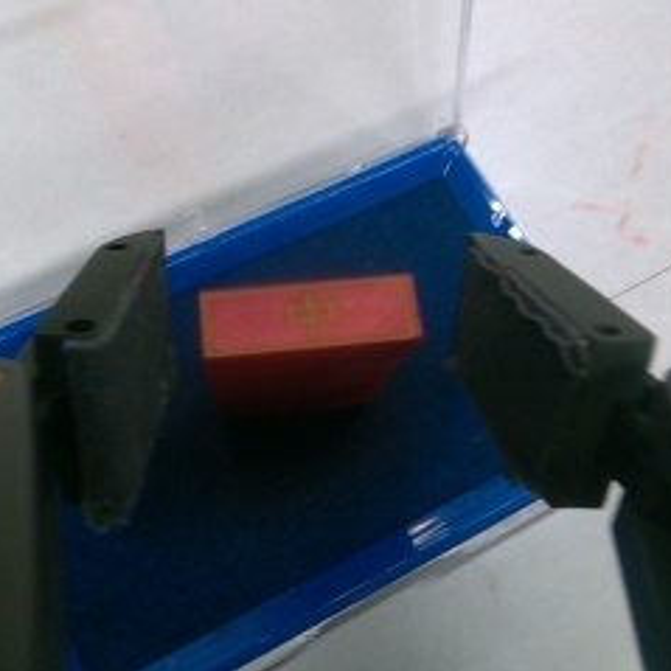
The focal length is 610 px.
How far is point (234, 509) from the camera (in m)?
0.12
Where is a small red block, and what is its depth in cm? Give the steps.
Location: (310, 341)
Opposite edges: (202, 354), (423, 335)
Apparent size = √((423 − 202)² + (354 − 335)²) = 222 px
True size ≈ 3.4 cm
Distance = focal length × true size ÷ apparent size = 610 × 3.4 ÷ 222 = 9.3 cm
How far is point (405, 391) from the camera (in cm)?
13.1
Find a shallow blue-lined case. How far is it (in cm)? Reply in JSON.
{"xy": [352, 562], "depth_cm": 11.9}
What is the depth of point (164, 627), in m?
0.12
